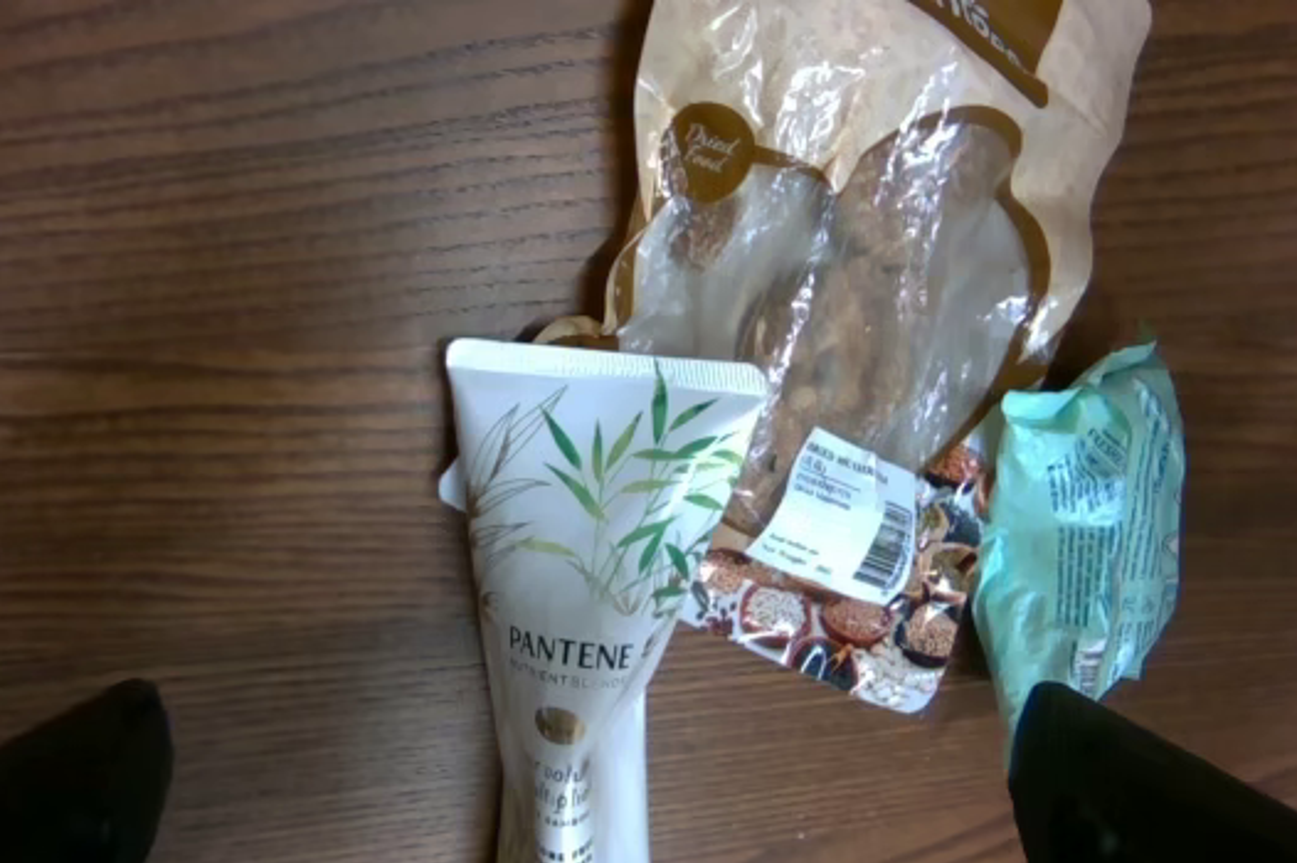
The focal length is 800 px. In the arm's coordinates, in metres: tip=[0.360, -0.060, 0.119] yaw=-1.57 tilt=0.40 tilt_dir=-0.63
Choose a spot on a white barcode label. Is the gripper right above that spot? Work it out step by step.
White barcode label: at (834, 541)
Going straight down, the gripper lands at: (469, 516)
Offset right in the picture ≈ 0.098 m
Offset up in the picture ≈ -0.010 m
Picture right, in the arm's axes = (cos(yaw), sin(yaw)) = (cos(-1.57), sin(-1.57)) = (0.001, -1.000)
Picture up, in the arm's axes = (-sin(yaw), cos(yaw)) = (1.000, 0.001)
Move = offset right × picture right + offset up × picture up = 0.098 × (0.001, -1.000) + (-0.010) × (1.000, 0.001) = (-0.010, -0.098) m
New position = tip + move = (0.360, -0.060) + (-0.010, -0.098) = (0.350, -0.158) m
Distance to move = √((-0.010)² + (-0.098)²) = 0.099 m
Lined up (within 0.02 m)? 0.099 ≥ 0.02, so no
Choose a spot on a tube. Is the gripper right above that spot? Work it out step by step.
Tube: at (605, 435)
Going straight down, the gripper lands at: (469, 516)
Offset right in the picture ≈ 0.033 m
Offset up in the picture ≈ 0.020 m
Picture right, in the arm's axes = (cos(yaw), sin(yaw)) = (cos(-1.57), sin(-1.57)) = (0.001, -1.000)
Picture up, in the arm's axes = (-sin(yaw), cos(yaw)) = (1.000, 0.001)
Move = offset right × picture right + offset up × picture up = 0.033 × (0.001, -1.000) + 0.020 × (1.000, 0.001) = (0.020, -0.033) m
New position = tip + move = (0.360, -0.060) + (0.020, -0.033) = (0.380, -0.093) m
Distance to move = √(0.020² + (-0.033)²) = 0.039 m
Lined up (within 0.02 m)? 0.039 ≥ 0.02, so no
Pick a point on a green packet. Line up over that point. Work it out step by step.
Green packet: at (1076, 600)
Going straight down, the gripper lands at: (469, 516)
Offset right in the picture ≈ 0.181 m
Offset up in the picture ≈ -0.032 m
Picture right, in the arm's axes = (cos(yaw), sin(yaw)) = (cos(-1.57), sin(-1.57)) = (0.001, -1.000)
Picture up, in the arm's axes = (-sin(yaw), cos(yaw)) = (1.000, 0.001)
Move = offset right × picture right + offset up × picture up = 0.181 × (0.001, -1.000) + (-0.032) × (1.000, 0.001) = (-0.032, -0.181) m
New position = tip + move = (0.360, -0.060) + (-0.032, -0.181) = (0.328, -0.241) m
Distance to move = √((-0.032)² + (-0.181)²) = 0.184 m
Lined up before the move (within 0.02 m)? 0.184 ≥ 0.02, so no
